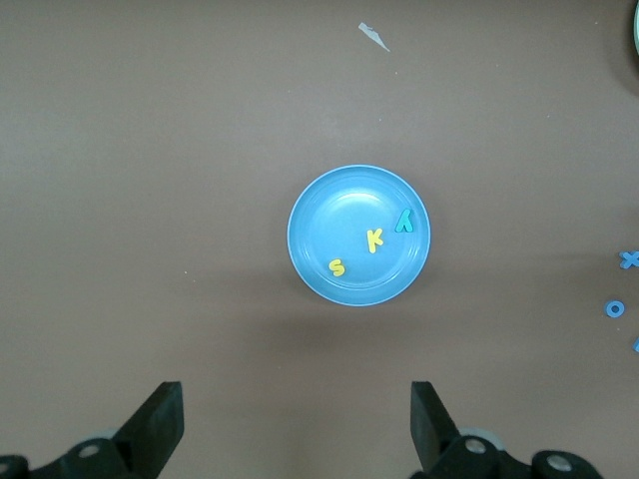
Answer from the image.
range to pixel column 50, row 426 ... 0.62 meters.
the blue plate at column 329, row 215 z-depth ... 0.55 meters.
pixel column 131, row 217 camera distance ... 0.57 meters.
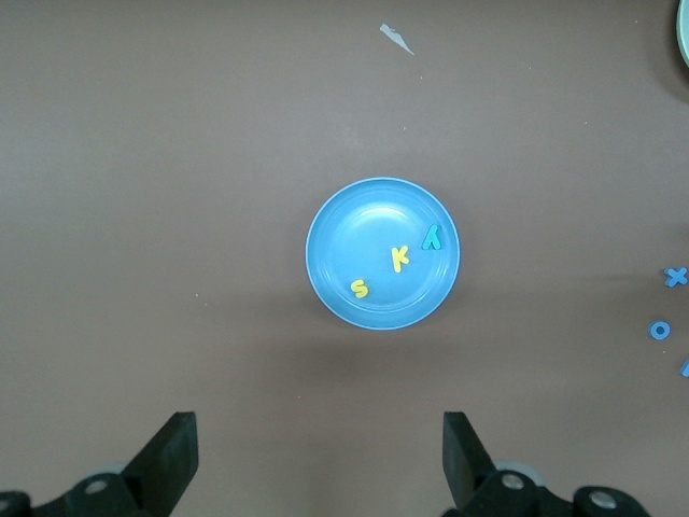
range to pixel column 314, row 194 ... 0.55 meters.
the blue plate at column 346, row 247 z-depth ... 0.55 meters.
pixel column 381, row 430 camera distance ... 0.59 meters.
